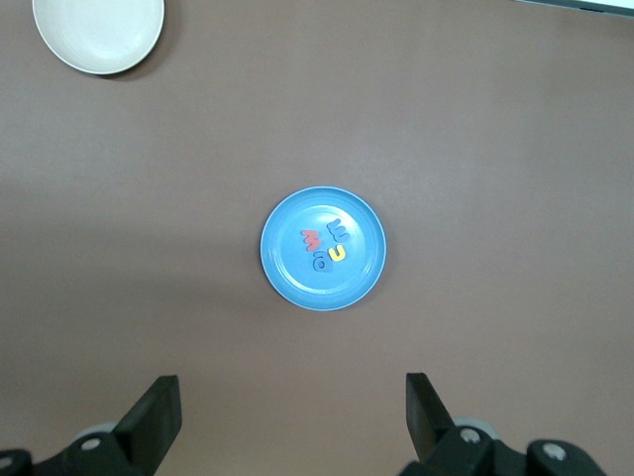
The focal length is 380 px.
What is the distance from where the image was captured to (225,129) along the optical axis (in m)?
0.612

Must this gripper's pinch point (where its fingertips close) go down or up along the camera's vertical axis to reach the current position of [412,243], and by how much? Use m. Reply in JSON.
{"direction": "up", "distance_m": 0.054}

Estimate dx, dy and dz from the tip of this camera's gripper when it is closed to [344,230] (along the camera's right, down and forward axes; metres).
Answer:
(0.051, -0.074, 0.455)

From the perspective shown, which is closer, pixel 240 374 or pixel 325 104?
pixel 325 104

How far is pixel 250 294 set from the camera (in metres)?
0.635

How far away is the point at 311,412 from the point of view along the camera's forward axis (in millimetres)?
650

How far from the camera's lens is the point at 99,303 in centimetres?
63.8

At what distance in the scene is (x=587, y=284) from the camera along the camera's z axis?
2.061 feet

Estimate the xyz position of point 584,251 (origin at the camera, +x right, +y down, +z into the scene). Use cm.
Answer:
(43.6, 1.9, 62.3)

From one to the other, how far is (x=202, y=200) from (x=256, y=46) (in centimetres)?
25.9

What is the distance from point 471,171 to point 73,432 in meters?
0.803

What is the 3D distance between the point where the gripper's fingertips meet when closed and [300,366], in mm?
505

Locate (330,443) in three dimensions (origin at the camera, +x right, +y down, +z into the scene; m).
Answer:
(0.019, 0.350, 0.655)

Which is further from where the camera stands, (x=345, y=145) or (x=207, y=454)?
(x=207, y=454)

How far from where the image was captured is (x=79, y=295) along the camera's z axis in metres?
0.637

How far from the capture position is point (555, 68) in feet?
1.968

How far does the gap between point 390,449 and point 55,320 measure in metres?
0.610

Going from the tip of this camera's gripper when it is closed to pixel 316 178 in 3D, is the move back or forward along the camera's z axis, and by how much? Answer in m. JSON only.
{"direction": "forward", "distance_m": 0.454}

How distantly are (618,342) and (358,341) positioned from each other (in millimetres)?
437

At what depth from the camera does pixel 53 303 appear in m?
0.639

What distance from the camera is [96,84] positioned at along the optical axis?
60.7 centimetres

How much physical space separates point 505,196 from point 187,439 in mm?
673

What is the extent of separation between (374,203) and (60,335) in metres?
0.572

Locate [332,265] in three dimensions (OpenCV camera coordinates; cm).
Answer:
(2.1, 4.2, 62.3)

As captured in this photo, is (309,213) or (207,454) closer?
(309,213)
